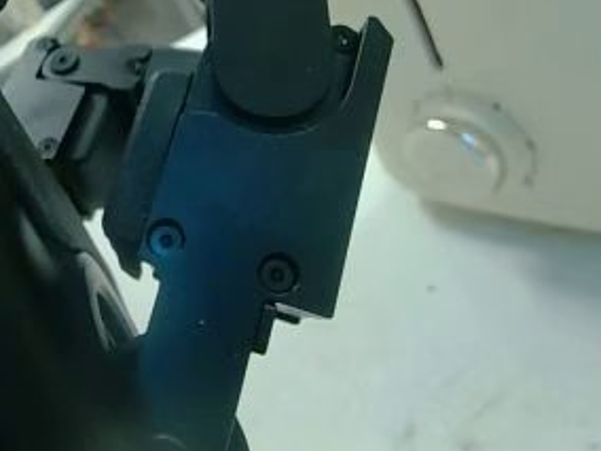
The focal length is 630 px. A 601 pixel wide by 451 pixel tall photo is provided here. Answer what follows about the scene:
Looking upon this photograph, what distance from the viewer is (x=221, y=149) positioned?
7.8 centimetres

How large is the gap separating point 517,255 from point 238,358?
18.7cm

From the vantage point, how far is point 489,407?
212 mm

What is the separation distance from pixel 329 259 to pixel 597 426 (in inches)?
5.74

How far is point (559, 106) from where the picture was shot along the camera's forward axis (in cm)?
19.4

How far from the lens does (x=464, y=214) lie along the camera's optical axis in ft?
0.892

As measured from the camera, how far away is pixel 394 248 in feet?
0.898

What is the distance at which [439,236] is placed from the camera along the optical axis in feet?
0.883

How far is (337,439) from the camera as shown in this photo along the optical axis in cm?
22.4

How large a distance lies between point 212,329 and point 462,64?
0.477 feet

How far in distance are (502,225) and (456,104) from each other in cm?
6.9

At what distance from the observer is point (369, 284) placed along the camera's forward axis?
0.871ft

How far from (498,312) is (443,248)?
0.119 feet

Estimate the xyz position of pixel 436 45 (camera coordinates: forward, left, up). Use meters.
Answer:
(0.197, -0.039, 0.053)

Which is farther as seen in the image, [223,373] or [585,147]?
[585,147]

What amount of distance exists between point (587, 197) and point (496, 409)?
68mm

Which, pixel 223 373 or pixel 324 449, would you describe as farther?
pixel 324 449

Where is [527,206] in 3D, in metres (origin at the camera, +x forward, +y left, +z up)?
(0.227, -0.070, 0.007)

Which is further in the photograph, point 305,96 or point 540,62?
point 540,62

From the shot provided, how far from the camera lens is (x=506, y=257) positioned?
249 millimetres

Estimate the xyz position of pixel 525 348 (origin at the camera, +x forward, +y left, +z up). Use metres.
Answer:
(0.221, -0.066, -0.036)
